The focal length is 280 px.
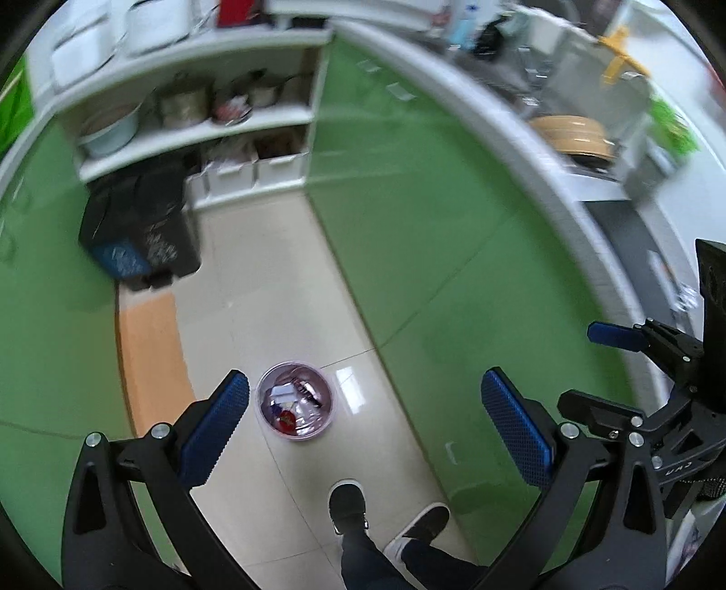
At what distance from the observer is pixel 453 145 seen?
379mm

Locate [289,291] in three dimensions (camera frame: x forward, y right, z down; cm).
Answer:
(101.6, -27.3, -0.8)

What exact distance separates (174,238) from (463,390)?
3.101 feet

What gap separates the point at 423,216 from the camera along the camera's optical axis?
52.2 cm

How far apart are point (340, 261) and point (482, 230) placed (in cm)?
70.8

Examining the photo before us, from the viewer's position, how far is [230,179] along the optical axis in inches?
38.82

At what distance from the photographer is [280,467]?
0.733 meters

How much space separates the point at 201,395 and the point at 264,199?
0.863 meters

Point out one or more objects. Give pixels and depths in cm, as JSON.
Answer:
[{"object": "small pink wastebasket", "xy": [295, 402], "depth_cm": 80.1}, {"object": "tiled floor", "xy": [282, 282], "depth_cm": 102.9}]

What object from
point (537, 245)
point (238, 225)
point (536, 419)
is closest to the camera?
point (536, 419)

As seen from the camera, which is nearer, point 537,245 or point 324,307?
point 537,245

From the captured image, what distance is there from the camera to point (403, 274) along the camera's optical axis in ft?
2.163

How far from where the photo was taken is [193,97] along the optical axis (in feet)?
2.164

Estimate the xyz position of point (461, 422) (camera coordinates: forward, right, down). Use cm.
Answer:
(58.7, 23.6, 30.8)

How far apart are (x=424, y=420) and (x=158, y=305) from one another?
103.2 centimetres

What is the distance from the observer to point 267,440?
0.764 m

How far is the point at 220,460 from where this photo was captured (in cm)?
69.2

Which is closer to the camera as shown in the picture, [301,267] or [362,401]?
[362,401]
